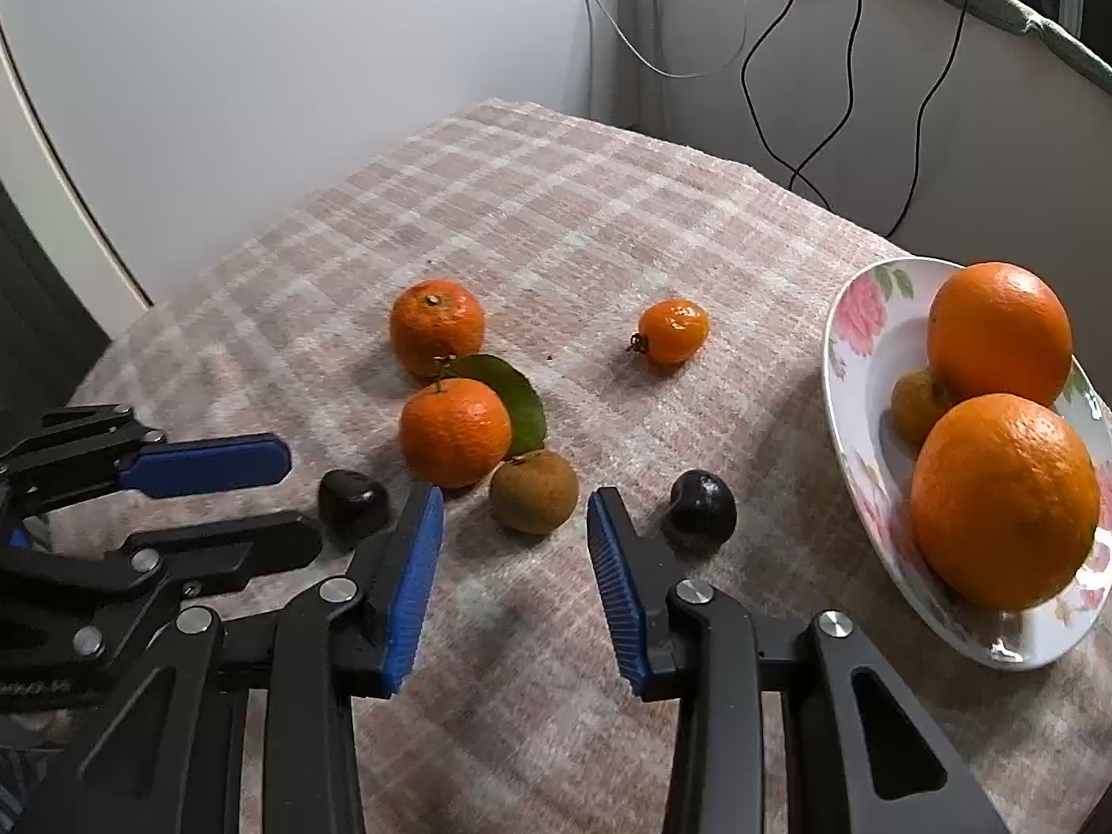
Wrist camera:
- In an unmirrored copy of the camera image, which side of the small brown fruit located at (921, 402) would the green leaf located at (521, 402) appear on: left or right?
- Left
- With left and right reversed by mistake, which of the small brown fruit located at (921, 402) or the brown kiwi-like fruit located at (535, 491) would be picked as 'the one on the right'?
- The brown kiwi-like fruit
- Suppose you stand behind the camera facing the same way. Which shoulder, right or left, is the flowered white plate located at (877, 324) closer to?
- Right
